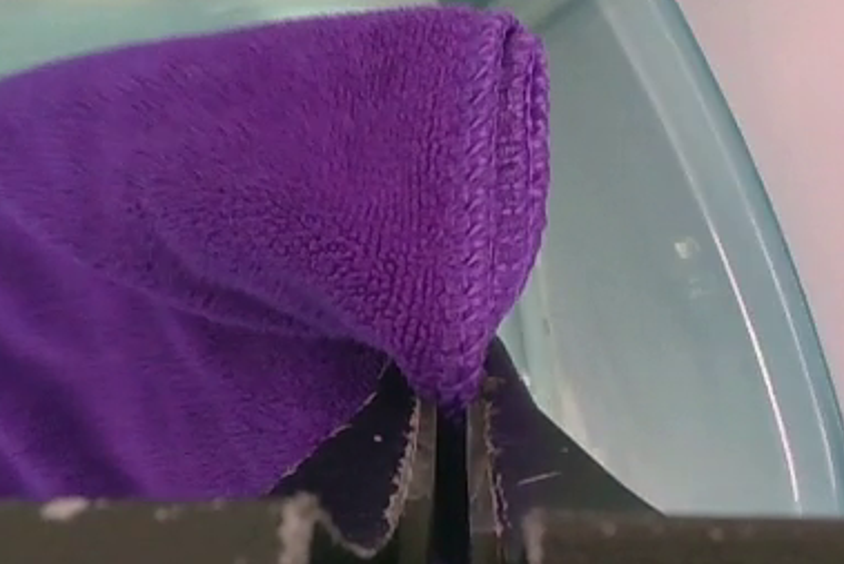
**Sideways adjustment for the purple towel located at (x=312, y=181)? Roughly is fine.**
Left 2 centimetres

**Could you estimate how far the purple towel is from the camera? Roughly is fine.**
About 14 centimetres

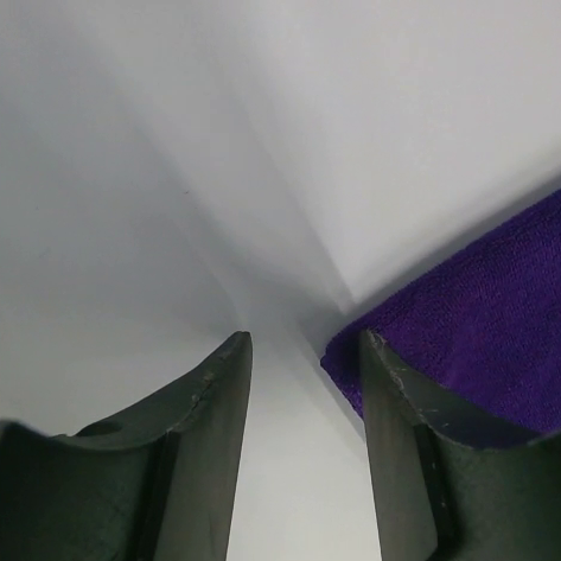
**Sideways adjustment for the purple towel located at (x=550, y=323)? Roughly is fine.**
Right 9 centimetres

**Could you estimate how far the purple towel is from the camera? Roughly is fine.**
About 17 centimetres

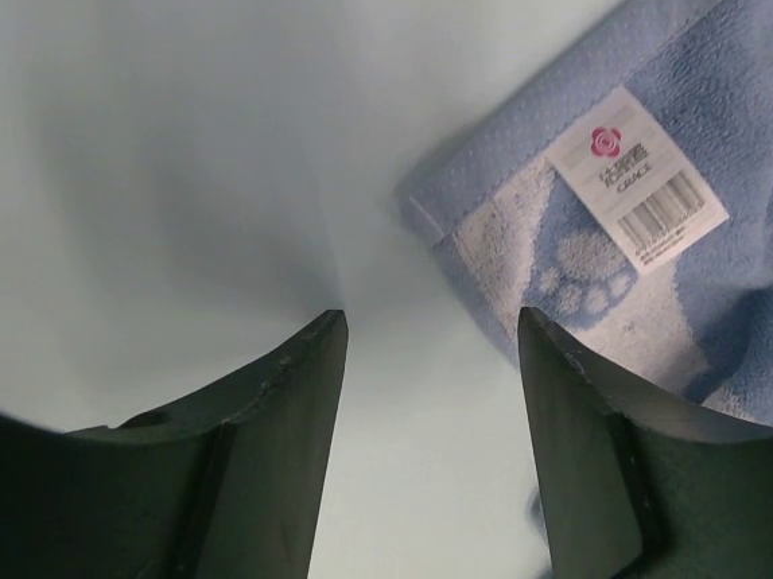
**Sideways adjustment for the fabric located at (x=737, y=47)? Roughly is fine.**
Right 9 centimetres

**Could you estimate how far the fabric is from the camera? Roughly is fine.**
About 15 centimetres

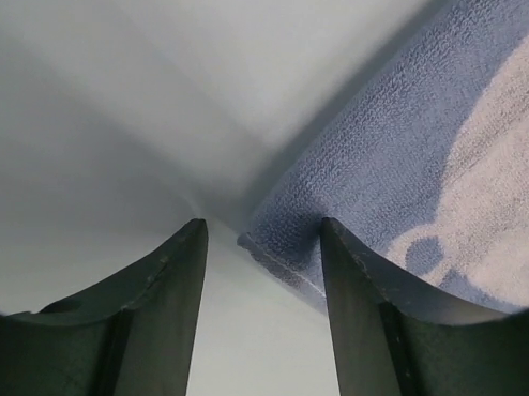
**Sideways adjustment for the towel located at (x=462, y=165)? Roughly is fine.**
Right 8 centimetres

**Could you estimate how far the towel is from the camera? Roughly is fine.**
About 17 centimetres

